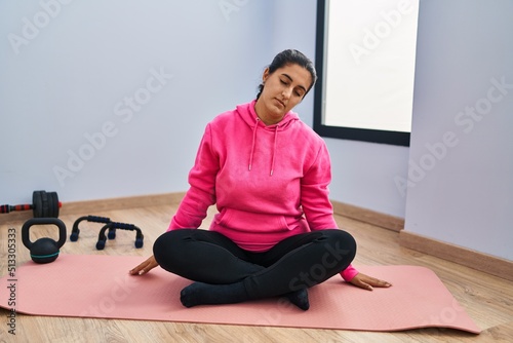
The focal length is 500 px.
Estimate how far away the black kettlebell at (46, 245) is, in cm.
177.5
